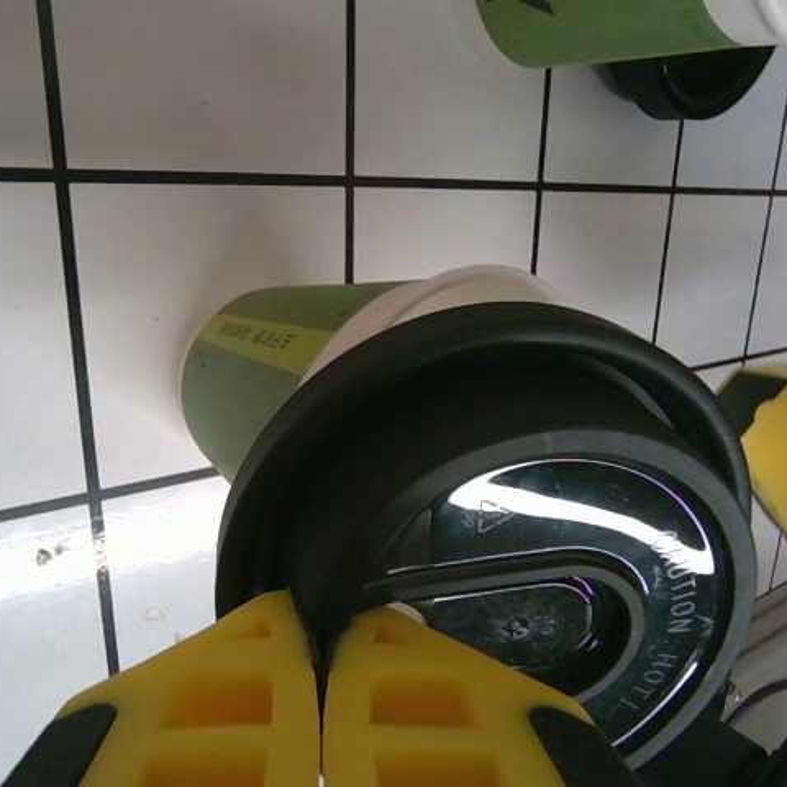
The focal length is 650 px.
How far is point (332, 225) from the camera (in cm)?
23.4
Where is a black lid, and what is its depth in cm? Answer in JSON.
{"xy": [522, 405], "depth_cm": 8.2}
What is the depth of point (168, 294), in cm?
21.0
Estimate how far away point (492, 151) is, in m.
0.264
